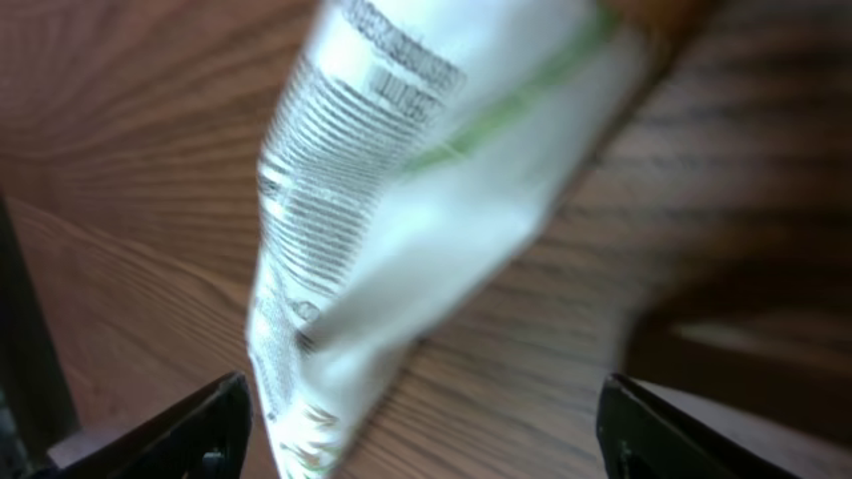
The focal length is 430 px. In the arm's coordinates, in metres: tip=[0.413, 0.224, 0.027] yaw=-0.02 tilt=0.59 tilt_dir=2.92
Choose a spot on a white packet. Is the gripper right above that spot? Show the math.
White packet: at (435, 141)
Where the gripper would land: (487, 330)
Gap right in the picture ≈ -0.008 m
Gap up in the picture ≈ 0.053 m
Picture right, in the arm's axes = (cos(yaw), sin(yaw)) = (cos(-0.02), sin(-0.02)) = (1.000, -0.020)
Picture up, in the arm's axes = (-sin(yaw), cos(yaw)) = (0.020, 1.000)
Move = gap right × picture right + gap up × picture up = -0.008 × (1.000, -0.020) + 0.053 × (0.020, 1.000) = (-0.007, 0.053) m
Goal = tip + move = (0.413, 0.224) + (-0.007, 0.053) = (0.406, 0.277) m
Distance to move = √((-0.007)² + 0.053²) = 0.053 m
Lined up (within 0.02 m)? 0.053 ≥ 0.02, so no
